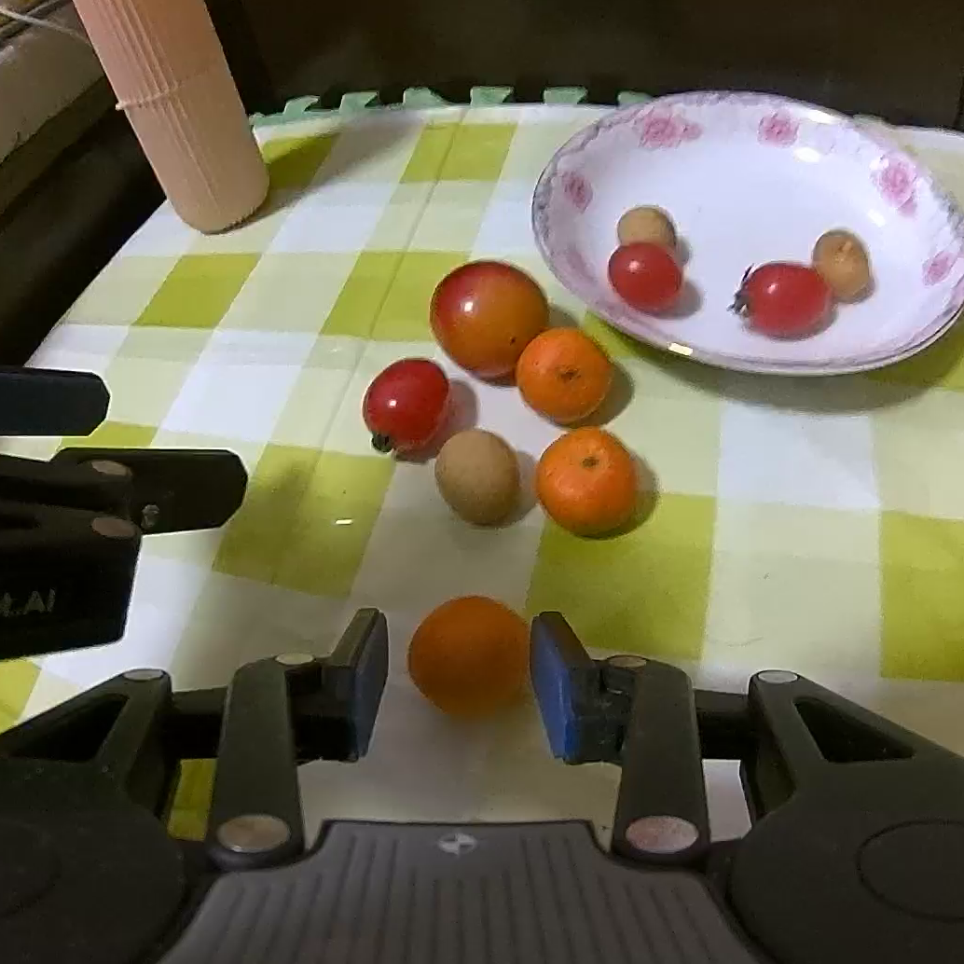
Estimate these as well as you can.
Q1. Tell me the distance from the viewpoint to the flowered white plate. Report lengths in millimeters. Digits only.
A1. 288

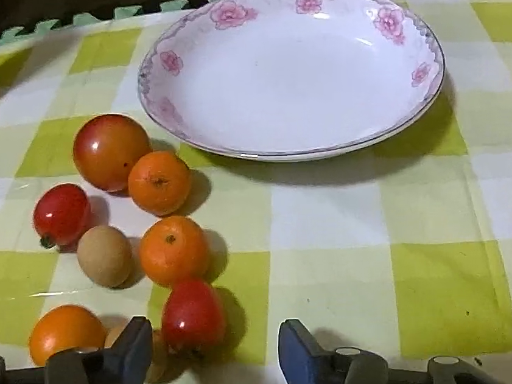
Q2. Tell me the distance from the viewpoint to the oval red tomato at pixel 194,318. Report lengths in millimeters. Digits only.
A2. 177

